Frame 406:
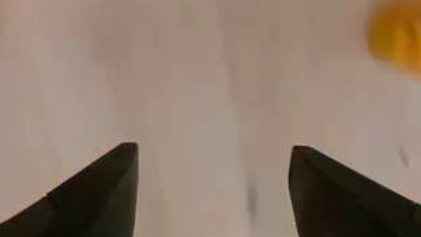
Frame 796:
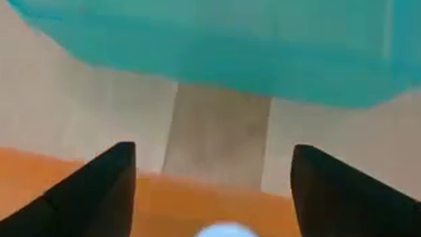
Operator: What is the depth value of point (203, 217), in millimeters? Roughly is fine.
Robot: 211 millimeters
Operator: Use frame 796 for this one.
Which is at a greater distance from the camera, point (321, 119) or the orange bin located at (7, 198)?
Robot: point (321, 119)
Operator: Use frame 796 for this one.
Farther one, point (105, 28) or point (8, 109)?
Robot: point (8, 109)
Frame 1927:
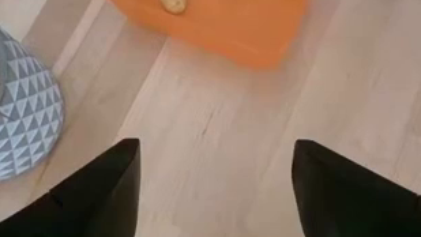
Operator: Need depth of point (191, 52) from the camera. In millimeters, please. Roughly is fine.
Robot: 436 millimeters
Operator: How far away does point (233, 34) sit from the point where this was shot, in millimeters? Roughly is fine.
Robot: 438 millimeters
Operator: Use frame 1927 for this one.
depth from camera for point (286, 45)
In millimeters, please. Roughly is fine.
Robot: 431 millimeters
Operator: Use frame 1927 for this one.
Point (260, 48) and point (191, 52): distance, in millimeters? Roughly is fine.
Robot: 68 millimeters
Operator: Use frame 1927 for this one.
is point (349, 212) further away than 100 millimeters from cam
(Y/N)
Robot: N
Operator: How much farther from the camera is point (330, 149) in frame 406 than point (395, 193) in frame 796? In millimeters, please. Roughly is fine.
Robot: 176 millimeters
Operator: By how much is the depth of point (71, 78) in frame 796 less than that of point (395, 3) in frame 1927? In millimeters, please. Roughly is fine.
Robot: 204 millimeters
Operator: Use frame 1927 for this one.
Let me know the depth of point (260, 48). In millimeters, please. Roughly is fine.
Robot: 433 millimeters
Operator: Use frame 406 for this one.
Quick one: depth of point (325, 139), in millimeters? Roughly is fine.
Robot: 251 millimeters
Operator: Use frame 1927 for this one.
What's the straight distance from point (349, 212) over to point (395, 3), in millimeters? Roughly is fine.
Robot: 412 millimeters
